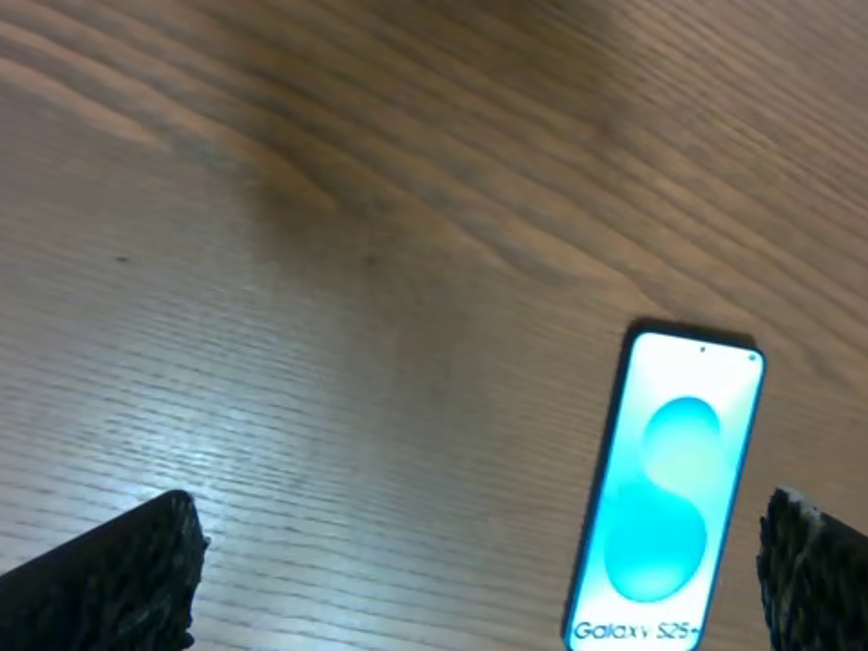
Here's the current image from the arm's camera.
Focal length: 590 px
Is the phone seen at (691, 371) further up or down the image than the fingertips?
up

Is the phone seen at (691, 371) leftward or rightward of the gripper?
right

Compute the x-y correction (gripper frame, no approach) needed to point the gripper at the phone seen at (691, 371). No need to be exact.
right: 9 centimeters; down: 6 centimeters

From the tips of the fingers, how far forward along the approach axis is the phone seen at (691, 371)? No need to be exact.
16 centimeters

